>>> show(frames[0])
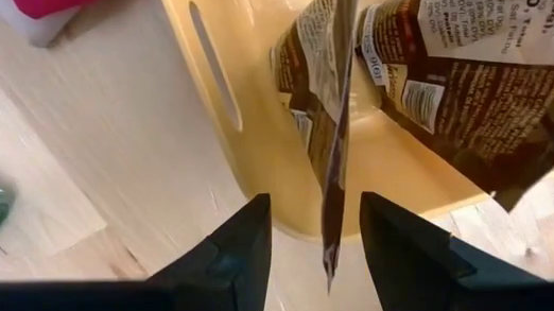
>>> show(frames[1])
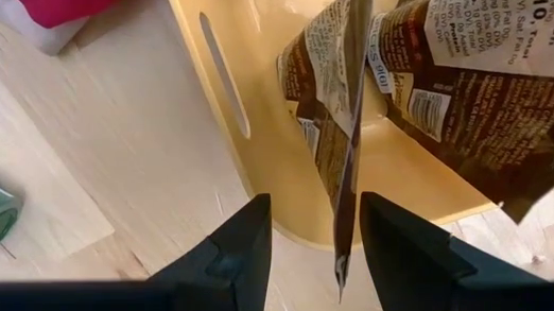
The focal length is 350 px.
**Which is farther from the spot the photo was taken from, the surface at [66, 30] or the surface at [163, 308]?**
surface at [66, 30]

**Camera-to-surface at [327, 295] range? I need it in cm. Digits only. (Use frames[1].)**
23.2

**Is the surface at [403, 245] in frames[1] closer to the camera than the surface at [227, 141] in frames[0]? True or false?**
true

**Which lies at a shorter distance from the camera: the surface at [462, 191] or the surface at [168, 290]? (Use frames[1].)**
surface at [168, 290]

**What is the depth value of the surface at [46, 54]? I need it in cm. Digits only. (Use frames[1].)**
17.3

